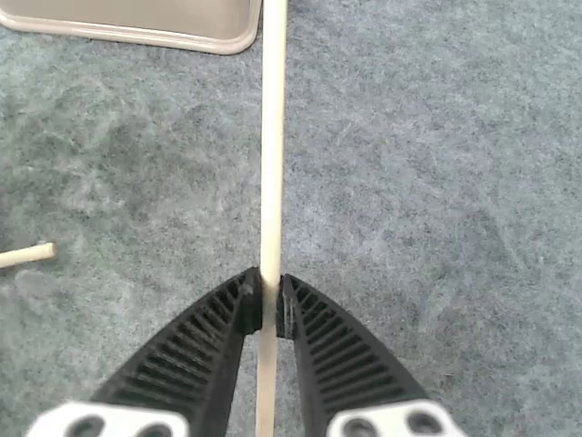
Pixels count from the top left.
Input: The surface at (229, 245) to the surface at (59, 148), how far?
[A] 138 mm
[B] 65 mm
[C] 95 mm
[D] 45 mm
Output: [C]
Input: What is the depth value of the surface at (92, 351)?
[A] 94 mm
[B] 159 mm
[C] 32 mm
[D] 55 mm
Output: [B]
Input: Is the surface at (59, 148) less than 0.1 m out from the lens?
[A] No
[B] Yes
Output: [A]
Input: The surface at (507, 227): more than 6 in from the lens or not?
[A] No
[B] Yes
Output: [B]
